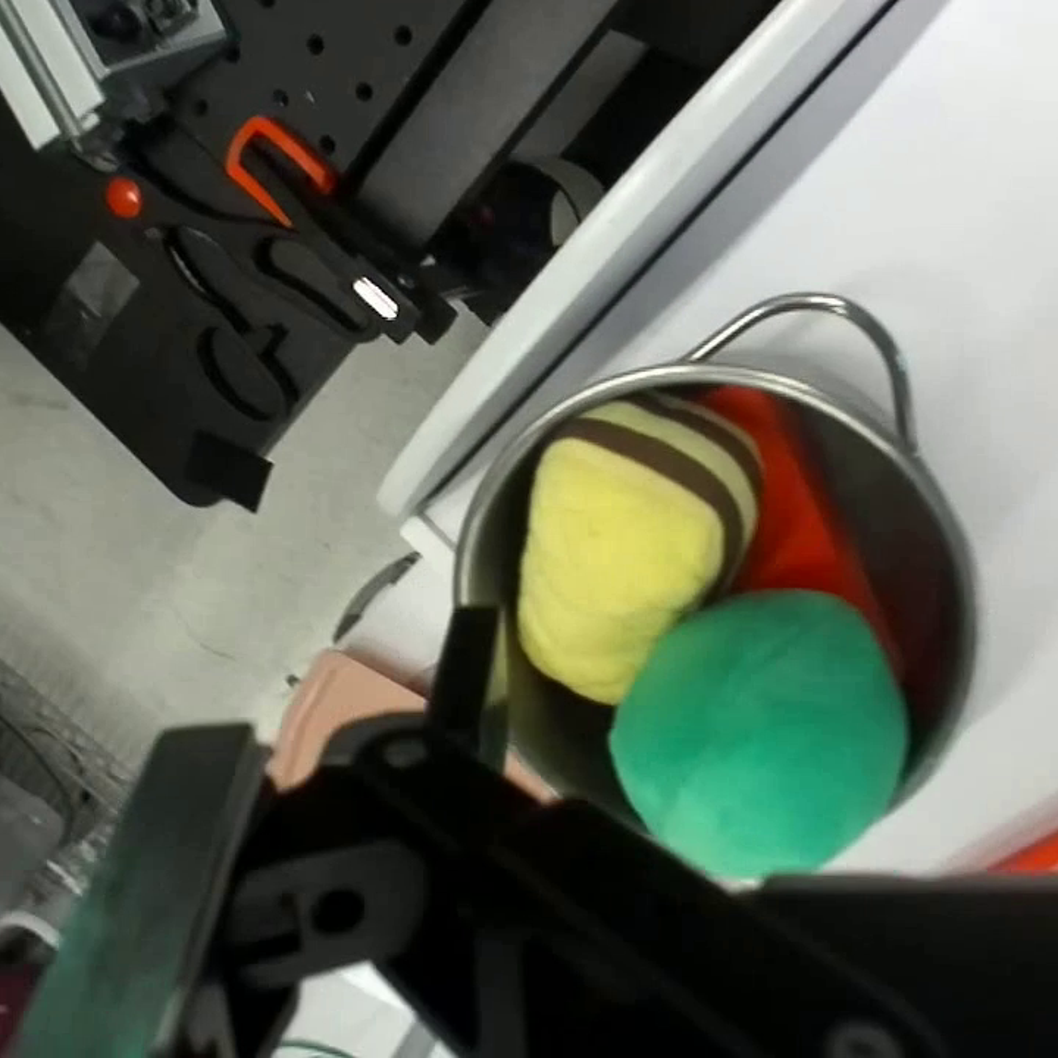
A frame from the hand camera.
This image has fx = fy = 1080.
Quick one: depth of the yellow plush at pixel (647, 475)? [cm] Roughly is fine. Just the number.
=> 23
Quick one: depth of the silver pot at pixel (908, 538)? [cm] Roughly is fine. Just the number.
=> 26
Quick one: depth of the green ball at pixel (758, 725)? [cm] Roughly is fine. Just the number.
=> 22
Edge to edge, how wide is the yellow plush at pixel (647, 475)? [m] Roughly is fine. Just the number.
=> 0.05
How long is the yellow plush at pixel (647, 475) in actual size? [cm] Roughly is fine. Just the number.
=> 8
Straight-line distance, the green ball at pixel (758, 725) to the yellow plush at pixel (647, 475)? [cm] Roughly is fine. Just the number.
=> 6
